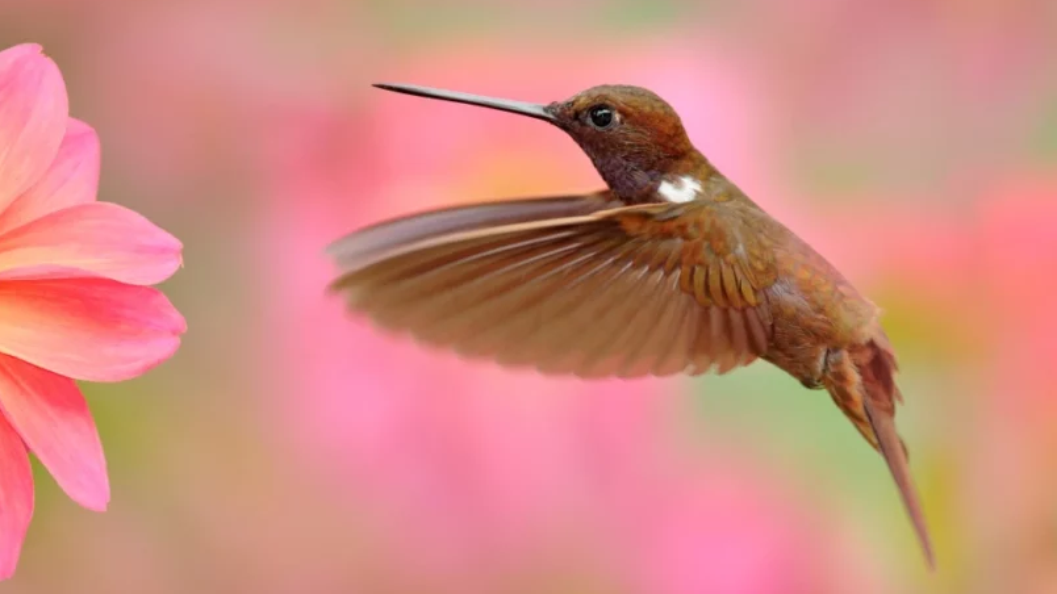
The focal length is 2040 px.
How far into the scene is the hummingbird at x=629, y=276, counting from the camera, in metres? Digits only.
0.305
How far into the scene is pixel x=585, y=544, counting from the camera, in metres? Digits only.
0.431
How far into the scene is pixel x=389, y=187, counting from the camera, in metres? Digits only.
0.427
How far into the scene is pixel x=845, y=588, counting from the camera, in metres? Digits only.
0.441
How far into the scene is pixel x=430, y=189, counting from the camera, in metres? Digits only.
0.431
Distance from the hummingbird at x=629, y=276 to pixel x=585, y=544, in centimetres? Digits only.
13.7
